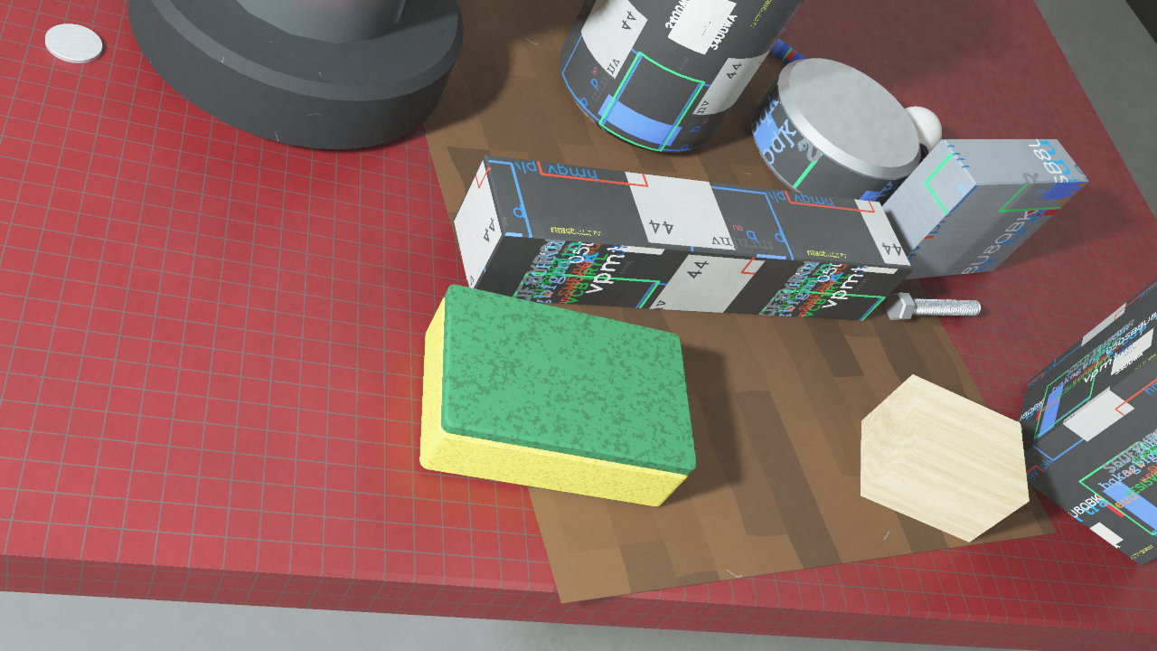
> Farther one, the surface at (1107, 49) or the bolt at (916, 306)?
The surface at (1107, 49).
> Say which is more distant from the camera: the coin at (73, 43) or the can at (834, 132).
The can.
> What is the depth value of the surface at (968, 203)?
19.9 inches.
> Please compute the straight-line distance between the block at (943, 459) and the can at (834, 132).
7.3 inches.
